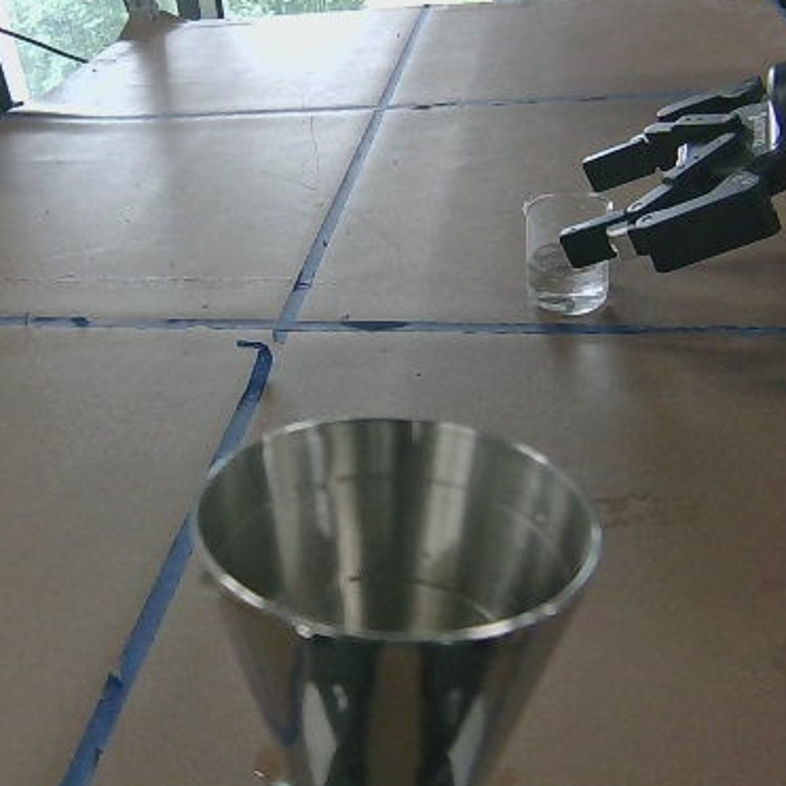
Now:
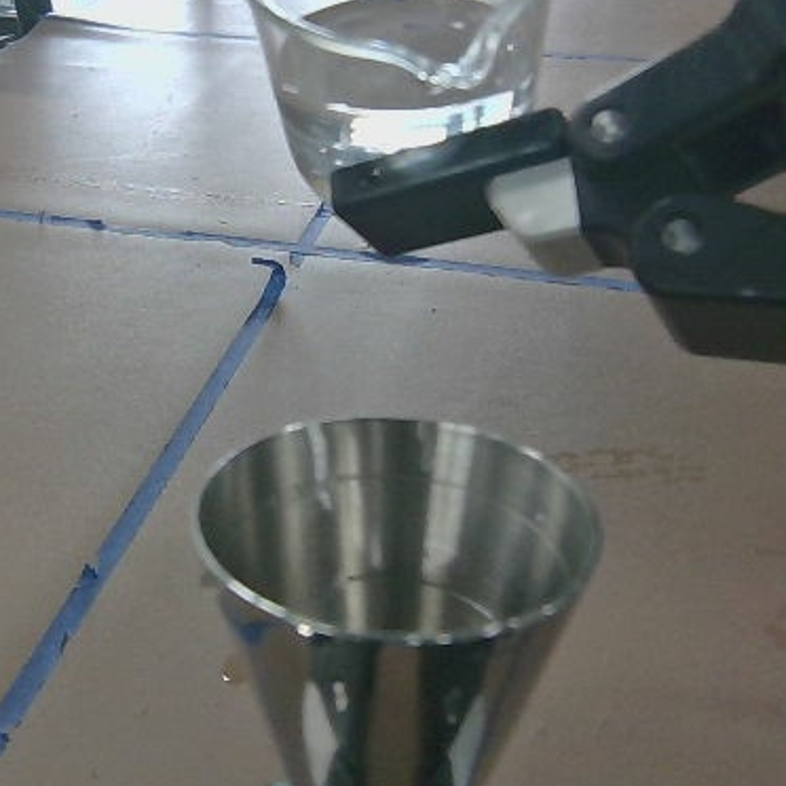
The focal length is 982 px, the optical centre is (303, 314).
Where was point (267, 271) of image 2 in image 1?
[253, 353]
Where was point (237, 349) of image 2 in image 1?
[232, 435]
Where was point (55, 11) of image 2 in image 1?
[16, 107]
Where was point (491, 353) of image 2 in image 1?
[479, 413]
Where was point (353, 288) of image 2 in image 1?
[338, 360]
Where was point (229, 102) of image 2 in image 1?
[196, 182]
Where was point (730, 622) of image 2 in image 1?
[739, 661]
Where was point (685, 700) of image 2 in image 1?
[705, 745]
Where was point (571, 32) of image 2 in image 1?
[519, 77]
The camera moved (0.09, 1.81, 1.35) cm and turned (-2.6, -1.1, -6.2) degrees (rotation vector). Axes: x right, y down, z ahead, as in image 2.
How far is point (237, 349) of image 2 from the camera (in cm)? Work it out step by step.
Same point in image 1: (232, 435)
Lens distortion: small
With the camera's turn undone = (232, 435) rotated by (2.6, 1.1, 6.2) degrees = (241, 383)
Disparity in y = 383 - 349 = 34 px
Pixels from centre = 383 - 314 = 69 px
Depth = (focal length · move down - pixels from centre · move ahead) / disparity = (982 · 1.81 - 69 · 1.35) / 34 = (1777.42 - 93.15) / 34 = 1684.27 / 34 = 49.5 cm
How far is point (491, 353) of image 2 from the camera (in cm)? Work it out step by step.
Same point in image 1: (479, 413)
Lens distortion: small
With the camera's turn undone = (479, 413) rotated by (2.6, 1.1, 6.2) degrees = (488, 388)
Disparity in y = 388 - 353 = 35 px
Pixels from centre = 388 - 314 = 74 px
Depth = (focal length · move down - pixels from centre · move ahead) / disparity = (982 · 1.81 - 74 · 1.35) / 35 = (1777.42 - 99.9) / 35 = 1677.52 / 35 = 47.9 cm
